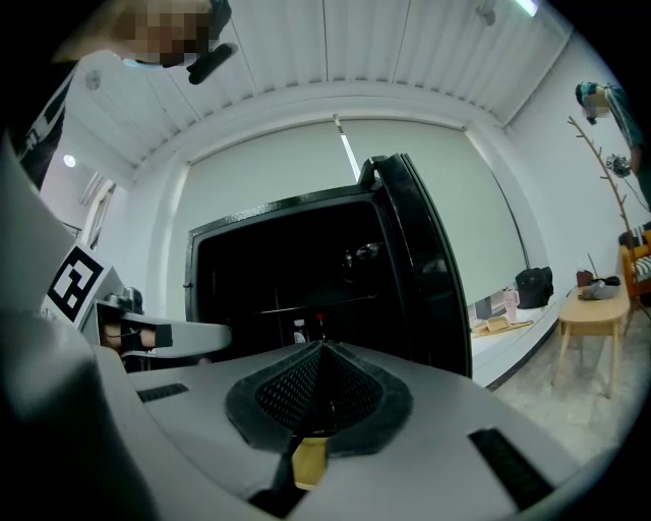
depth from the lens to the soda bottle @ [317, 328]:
45.2 cm
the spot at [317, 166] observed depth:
110.2 cm
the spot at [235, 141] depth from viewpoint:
121.7 cm
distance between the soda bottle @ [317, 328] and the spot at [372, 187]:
40.7 cm
